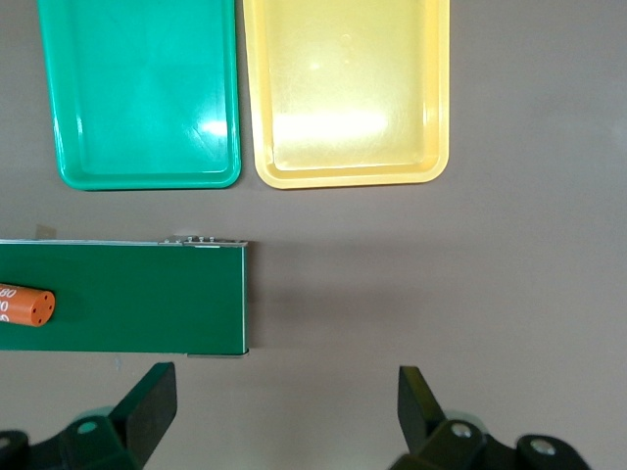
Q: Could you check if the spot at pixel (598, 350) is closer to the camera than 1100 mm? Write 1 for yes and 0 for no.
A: 1
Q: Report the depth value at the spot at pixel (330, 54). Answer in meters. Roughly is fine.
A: 0.52 m
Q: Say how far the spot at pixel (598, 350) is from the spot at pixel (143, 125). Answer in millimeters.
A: 763 mm
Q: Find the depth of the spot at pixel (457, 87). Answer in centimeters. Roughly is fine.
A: 52 cm
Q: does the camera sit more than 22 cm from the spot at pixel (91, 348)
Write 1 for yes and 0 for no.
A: 1
